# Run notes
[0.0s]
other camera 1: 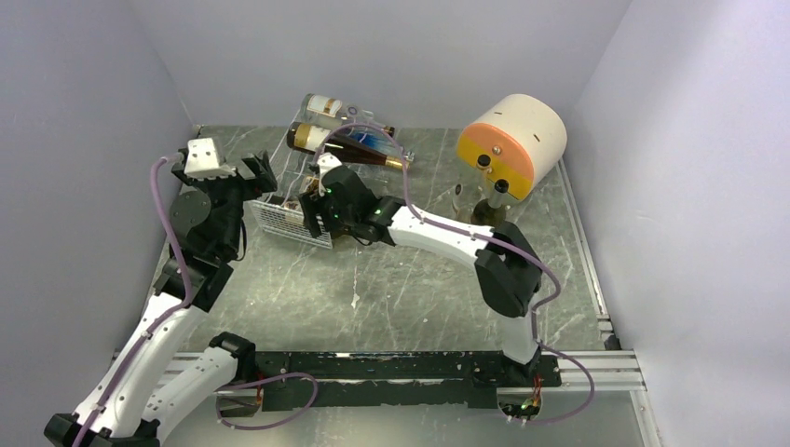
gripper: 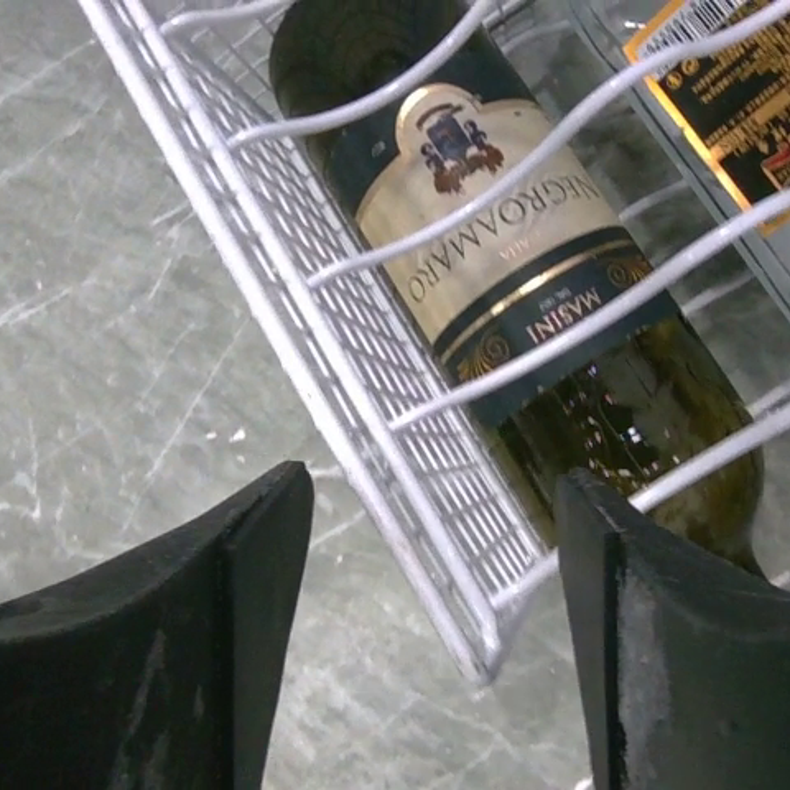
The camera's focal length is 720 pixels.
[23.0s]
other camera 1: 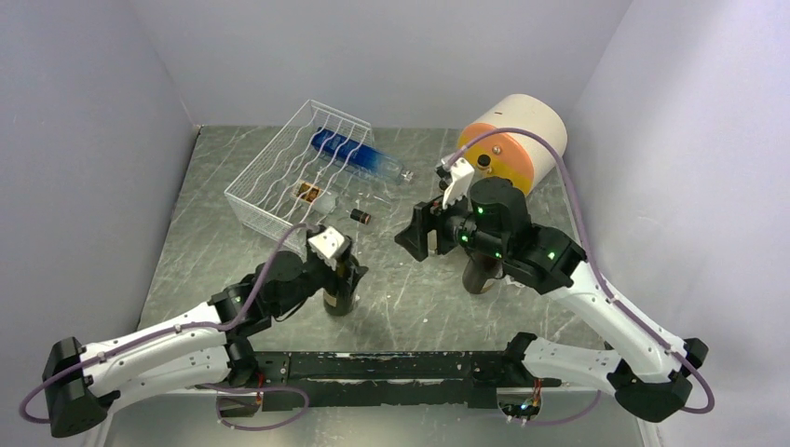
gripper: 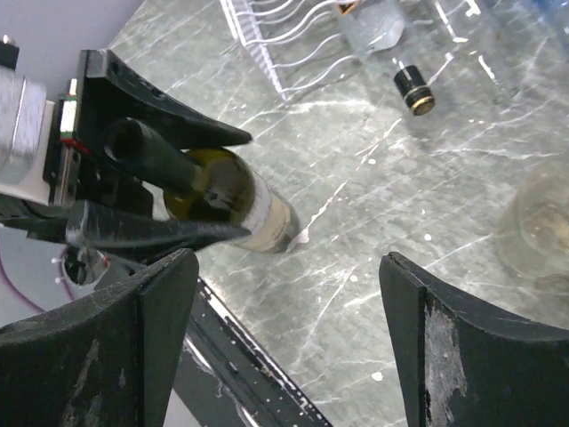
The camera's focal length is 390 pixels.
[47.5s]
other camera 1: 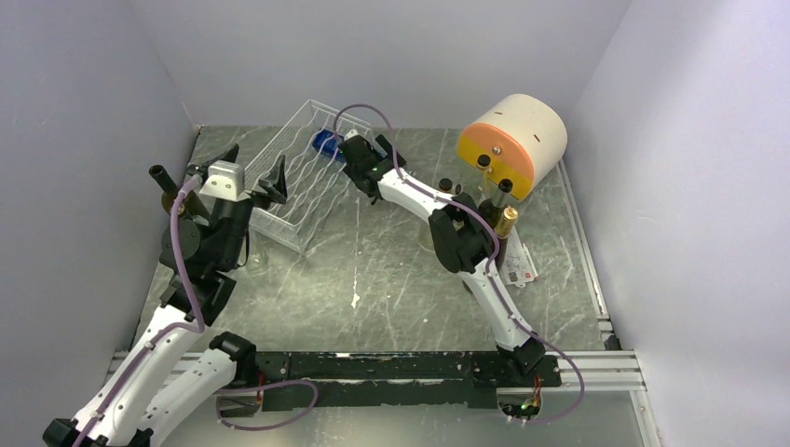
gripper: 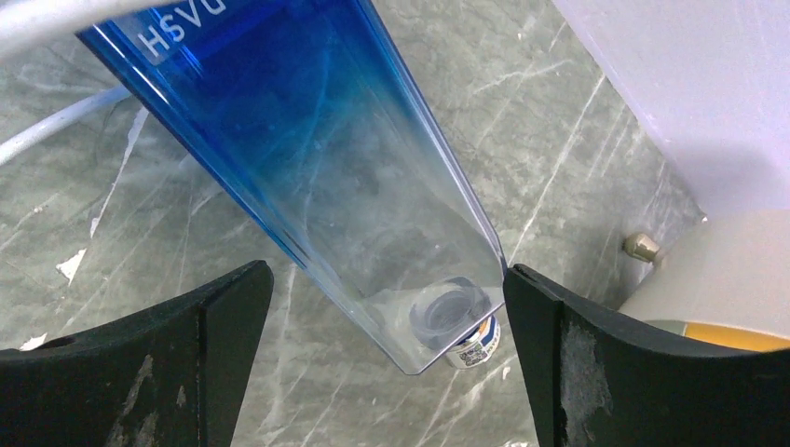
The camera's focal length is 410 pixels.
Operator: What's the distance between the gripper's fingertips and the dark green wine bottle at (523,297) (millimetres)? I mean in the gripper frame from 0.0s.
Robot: 69
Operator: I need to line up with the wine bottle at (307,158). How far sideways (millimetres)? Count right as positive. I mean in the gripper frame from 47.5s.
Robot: -20
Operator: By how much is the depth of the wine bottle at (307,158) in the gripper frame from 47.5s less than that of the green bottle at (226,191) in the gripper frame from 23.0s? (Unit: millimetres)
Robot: 182
